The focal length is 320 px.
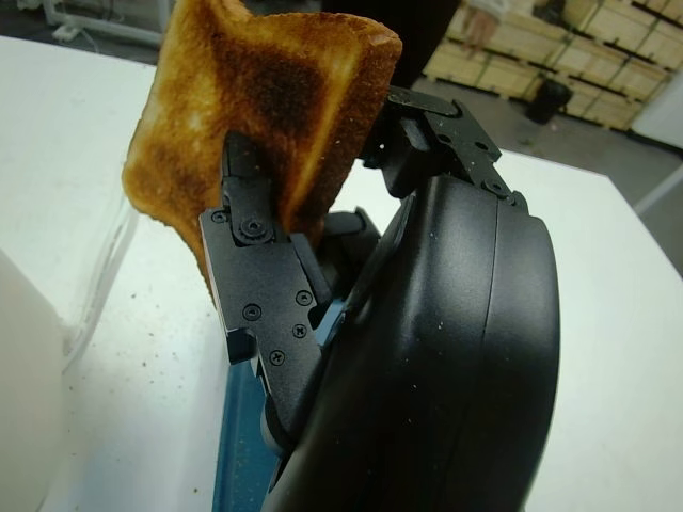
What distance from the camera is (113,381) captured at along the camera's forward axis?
0.585 ft

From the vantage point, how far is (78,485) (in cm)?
14.7

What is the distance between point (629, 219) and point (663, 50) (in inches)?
101.23

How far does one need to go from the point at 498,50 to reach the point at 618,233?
6.615ft

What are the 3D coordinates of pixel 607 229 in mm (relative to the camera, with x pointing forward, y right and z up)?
(429, 376, 28)

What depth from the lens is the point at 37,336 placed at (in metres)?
0.148

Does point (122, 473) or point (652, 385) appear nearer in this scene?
point (122, 473)

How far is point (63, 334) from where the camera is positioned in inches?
7.17

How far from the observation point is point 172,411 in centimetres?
17.7

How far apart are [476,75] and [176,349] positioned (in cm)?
242.8

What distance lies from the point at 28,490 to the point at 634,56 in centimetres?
310.3

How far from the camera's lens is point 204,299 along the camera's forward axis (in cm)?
22.2

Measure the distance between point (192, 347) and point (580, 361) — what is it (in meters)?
0.323

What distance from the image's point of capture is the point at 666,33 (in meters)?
1.857

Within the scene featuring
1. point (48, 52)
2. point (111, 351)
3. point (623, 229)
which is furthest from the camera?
point (623, 229)

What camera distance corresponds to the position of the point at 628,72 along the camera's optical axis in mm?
2068

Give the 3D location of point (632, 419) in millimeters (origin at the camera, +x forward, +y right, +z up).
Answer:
(259, 253, -142)

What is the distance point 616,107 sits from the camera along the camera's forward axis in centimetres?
227.5

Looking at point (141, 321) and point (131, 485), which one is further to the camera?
point (141, 321)

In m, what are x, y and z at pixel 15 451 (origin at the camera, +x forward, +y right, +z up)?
(0.119, -0.123, -0.079)

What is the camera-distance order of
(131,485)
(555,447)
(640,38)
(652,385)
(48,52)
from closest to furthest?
(131,485) < (555,447) < (652,385) < (48,52) < (640,38)

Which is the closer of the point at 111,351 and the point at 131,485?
the point at 131,485

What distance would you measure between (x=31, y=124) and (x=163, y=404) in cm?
28.6
